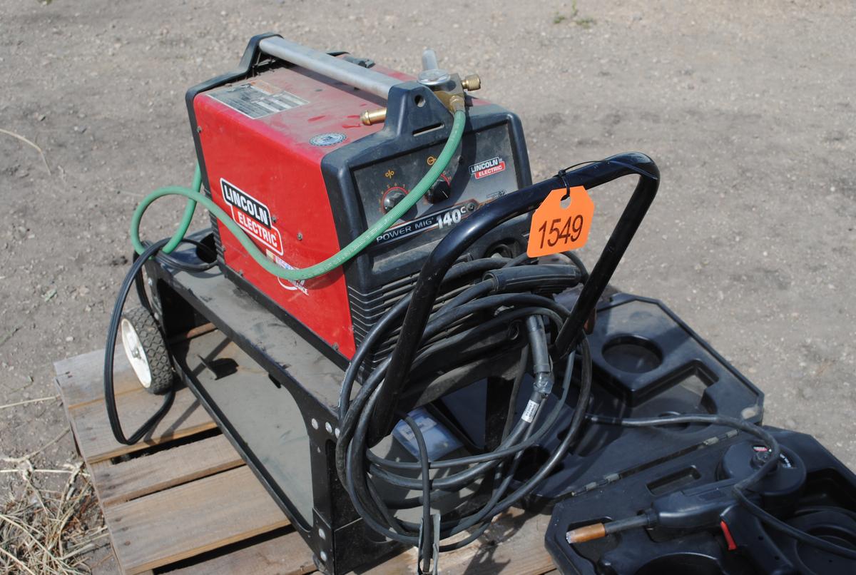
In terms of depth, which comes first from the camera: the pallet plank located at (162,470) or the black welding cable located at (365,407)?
black welding cable
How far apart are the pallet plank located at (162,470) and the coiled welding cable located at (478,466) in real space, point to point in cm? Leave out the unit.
59
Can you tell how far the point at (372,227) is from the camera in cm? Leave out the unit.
154
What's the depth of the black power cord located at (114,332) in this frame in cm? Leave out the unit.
194
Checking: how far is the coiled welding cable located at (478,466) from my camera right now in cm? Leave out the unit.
159
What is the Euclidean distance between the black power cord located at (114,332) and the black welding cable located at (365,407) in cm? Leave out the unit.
59
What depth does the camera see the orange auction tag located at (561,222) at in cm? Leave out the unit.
138
